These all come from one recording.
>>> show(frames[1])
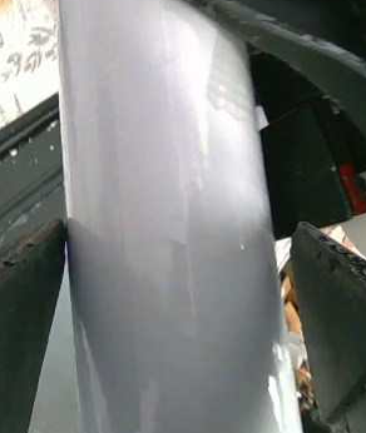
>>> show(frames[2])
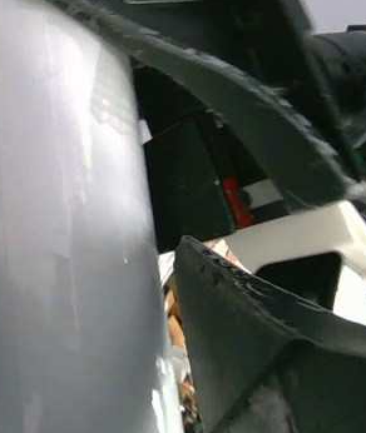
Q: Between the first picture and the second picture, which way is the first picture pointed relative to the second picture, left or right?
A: left
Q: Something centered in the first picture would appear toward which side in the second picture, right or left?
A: left
